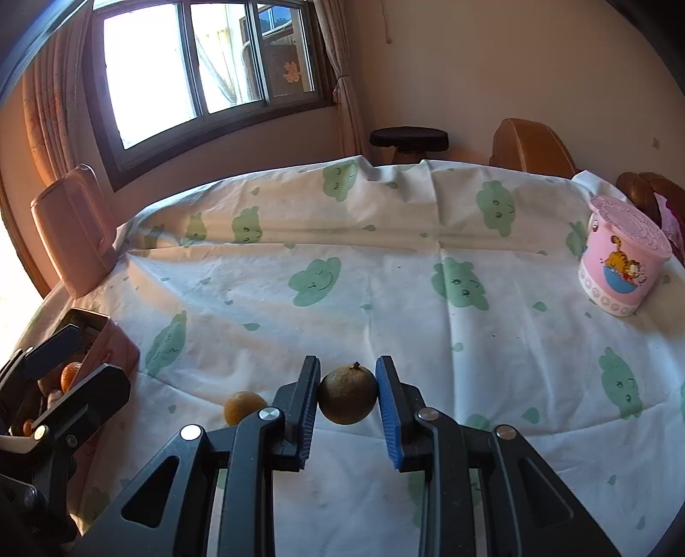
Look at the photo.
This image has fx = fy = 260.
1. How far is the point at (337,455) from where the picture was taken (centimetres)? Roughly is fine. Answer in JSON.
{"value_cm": 12}
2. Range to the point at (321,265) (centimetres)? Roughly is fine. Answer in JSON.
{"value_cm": 25}
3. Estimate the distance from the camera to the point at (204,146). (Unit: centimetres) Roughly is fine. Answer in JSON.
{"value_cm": 106}
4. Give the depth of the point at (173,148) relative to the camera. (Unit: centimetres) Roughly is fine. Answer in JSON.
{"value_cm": 92}
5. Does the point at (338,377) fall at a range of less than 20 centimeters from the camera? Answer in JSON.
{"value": true}
